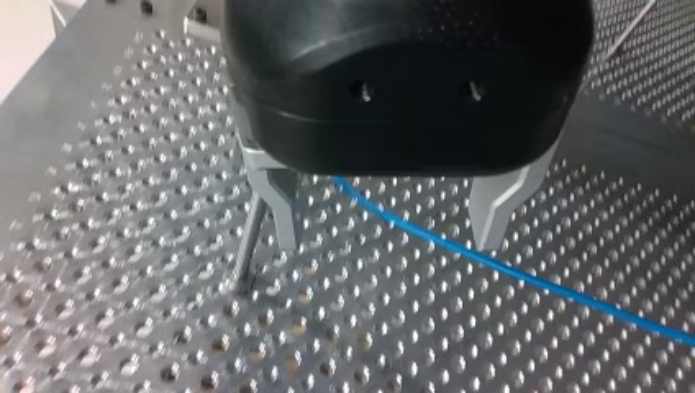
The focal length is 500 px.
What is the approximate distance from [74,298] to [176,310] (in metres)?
0.05

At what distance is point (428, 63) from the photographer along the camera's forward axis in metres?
0.07

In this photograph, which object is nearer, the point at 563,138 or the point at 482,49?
the point at 482,49

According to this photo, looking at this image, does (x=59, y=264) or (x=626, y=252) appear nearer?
(x=59, y=264)

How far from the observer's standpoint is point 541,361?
323 mm

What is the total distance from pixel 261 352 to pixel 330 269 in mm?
69

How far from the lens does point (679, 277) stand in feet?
1.34

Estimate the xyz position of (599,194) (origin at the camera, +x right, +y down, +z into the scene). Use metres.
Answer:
(0.218, -0.016, 0.442)

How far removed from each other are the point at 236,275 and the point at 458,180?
0.20m

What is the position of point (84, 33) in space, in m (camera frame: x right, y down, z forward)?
(-0.199, -0.132, 0.370)

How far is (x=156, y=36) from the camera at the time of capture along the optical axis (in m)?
0.39

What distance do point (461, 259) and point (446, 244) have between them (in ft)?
0.06

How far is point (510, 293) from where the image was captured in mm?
350

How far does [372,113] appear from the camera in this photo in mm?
80

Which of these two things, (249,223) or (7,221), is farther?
(7,221)

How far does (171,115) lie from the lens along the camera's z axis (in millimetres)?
349

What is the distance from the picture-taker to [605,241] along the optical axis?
0.41 m
